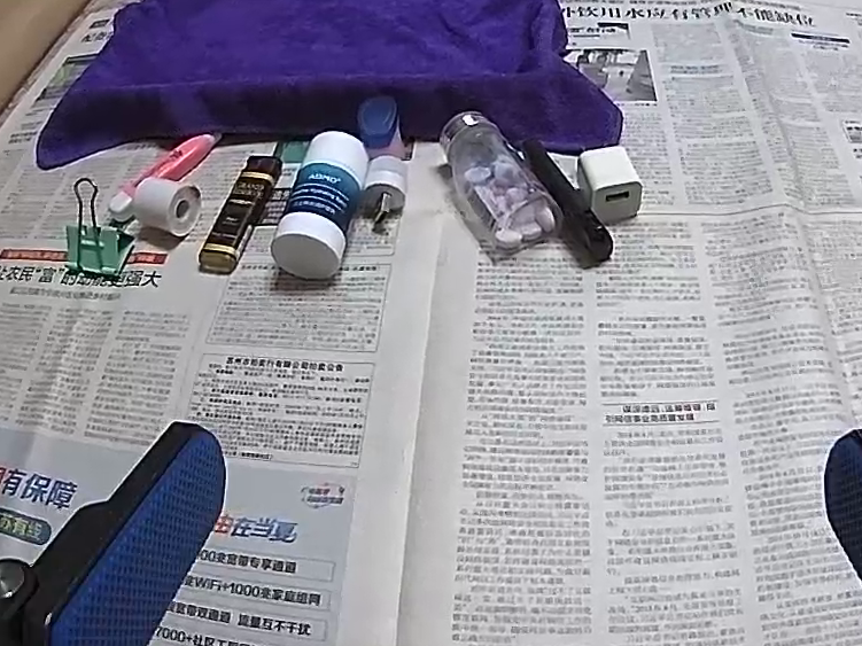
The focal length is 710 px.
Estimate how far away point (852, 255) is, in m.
0.349
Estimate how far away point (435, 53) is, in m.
0.468
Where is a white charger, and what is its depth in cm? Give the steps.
Position in the image: (603, 174)
Opposite edges: (592, 149), (627, 218)
Apparent span = sqrt((627 - 592)^2 + (218 - 149)^2) = 77 px
Physical span ≈ 4.0 cm
Depth = focal length * physical span / apparent span = 710 * 4.0 / 77 = 36.9 cm
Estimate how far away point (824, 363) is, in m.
0.304
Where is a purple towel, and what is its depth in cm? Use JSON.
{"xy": [265, 39], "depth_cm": 49.6}
